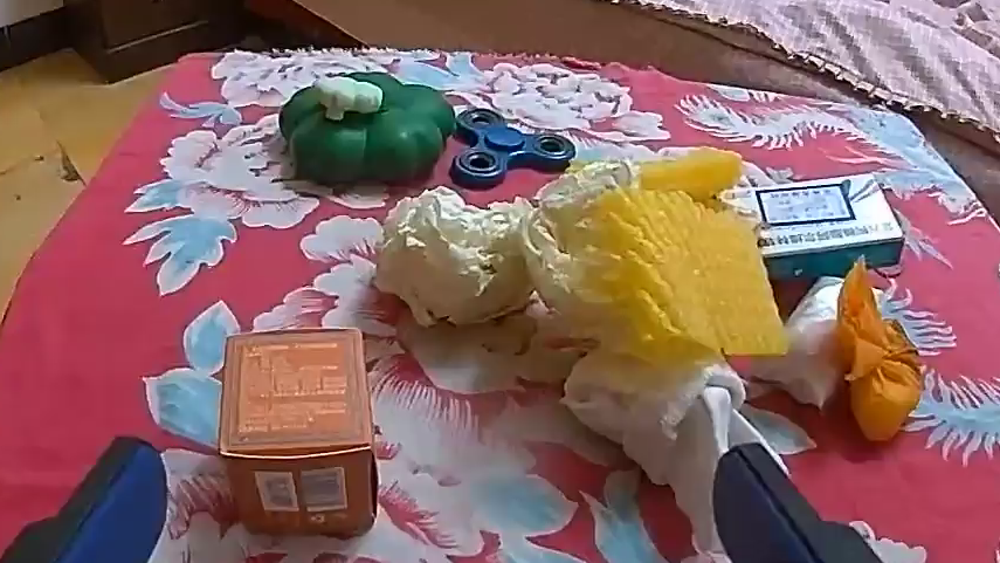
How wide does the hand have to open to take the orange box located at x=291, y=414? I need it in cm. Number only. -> 4.3
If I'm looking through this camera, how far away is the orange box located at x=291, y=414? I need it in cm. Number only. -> 19.9
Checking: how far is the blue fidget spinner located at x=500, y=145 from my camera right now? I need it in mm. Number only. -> 387
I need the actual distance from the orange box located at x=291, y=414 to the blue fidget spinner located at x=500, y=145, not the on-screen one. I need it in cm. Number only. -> 22.7
